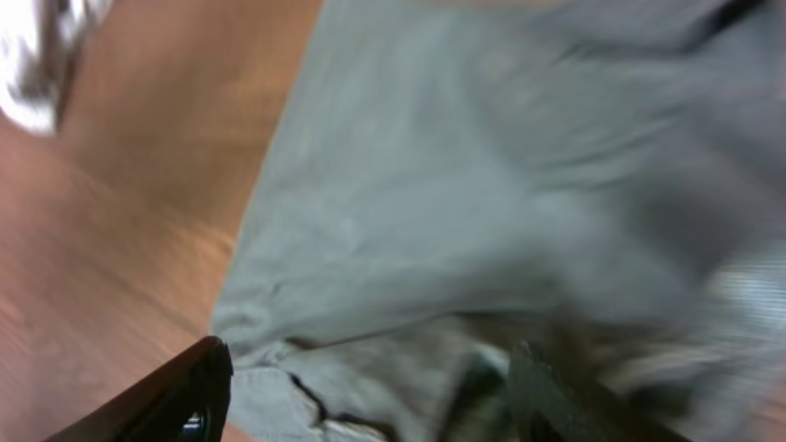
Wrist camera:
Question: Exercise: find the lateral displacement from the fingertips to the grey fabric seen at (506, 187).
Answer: 72 mm right

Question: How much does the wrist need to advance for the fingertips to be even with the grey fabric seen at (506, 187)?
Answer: 142 mm

